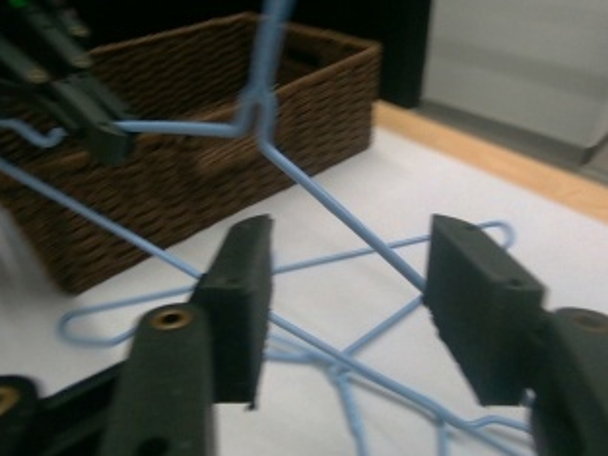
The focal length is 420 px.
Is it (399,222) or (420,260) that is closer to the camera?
(420,260)

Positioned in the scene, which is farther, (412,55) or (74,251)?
(412,55)

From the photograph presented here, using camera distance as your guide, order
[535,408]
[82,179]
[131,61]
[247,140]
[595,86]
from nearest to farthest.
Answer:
[535,408]
[82,179]
[247,140]
[131,61]
[595,86]

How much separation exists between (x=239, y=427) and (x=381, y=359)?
0.104 m

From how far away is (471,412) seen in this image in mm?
260

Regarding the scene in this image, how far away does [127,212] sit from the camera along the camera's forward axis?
35.4 cm

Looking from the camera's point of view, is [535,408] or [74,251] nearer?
[535,408]

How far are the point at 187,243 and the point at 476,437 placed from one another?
285 mm

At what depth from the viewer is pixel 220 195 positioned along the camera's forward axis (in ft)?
1.348

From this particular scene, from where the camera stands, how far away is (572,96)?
4.976 ft

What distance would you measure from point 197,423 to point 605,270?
39.3cm

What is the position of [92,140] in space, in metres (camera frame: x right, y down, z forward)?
(-0.107, -0.044, 0.213)

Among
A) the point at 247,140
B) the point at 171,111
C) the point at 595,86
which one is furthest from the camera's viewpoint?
the point at 595,86

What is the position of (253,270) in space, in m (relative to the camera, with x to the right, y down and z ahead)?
(-0.010, 0.008, 0.080)

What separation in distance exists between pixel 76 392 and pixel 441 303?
7.1 centimetres

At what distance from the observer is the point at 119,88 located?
54.4 centimetres

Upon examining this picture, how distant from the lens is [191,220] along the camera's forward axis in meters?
0.400

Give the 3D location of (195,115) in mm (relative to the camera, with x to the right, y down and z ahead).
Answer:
(-159, -165, 620)

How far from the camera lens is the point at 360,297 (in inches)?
13.32

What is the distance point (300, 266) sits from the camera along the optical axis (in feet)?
1.207

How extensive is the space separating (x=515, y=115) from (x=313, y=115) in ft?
5.102

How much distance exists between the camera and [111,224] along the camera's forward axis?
347 mm

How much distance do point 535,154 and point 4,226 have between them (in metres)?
1.705
